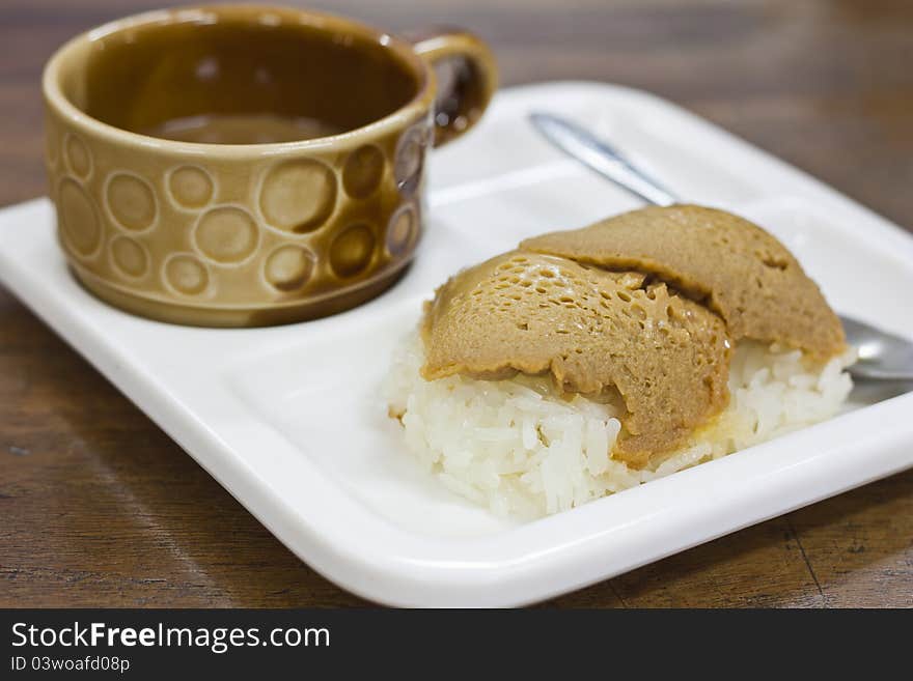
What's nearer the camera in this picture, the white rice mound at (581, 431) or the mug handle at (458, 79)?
white rice mound

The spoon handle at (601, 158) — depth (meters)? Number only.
0.559

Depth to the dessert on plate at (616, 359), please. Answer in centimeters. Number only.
43.6

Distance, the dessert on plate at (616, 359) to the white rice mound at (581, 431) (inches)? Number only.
0.7

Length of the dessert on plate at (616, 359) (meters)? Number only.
0.094

